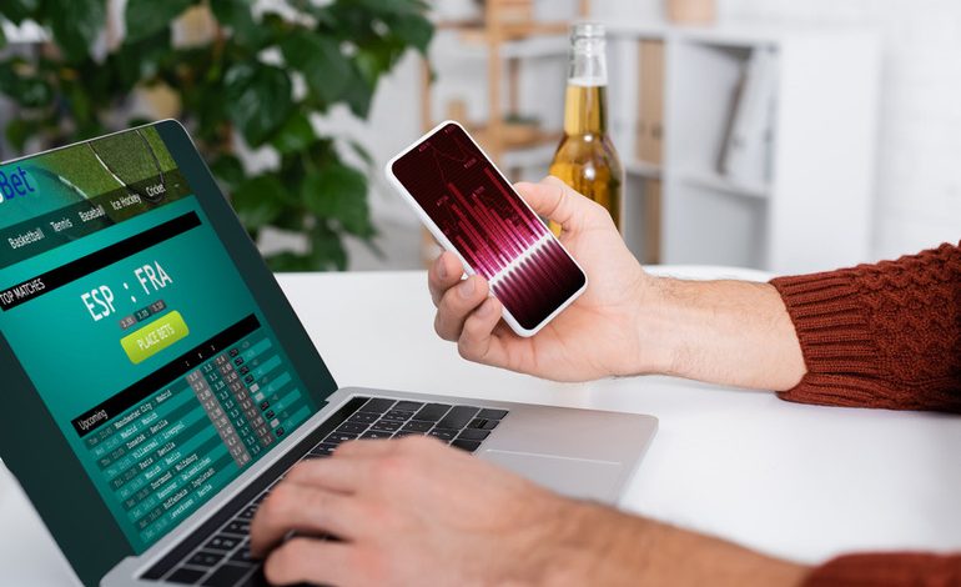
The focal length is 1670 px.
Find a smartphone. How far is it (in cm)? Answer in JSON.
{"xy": [487, 225], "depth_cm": 110.4}
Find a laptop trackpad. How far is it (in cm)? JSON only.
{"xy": [562, 472], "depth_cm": 100.5}
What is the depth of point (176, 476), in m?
0.97
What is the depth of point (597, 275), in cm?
116.1
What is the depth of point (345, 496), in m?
0.87
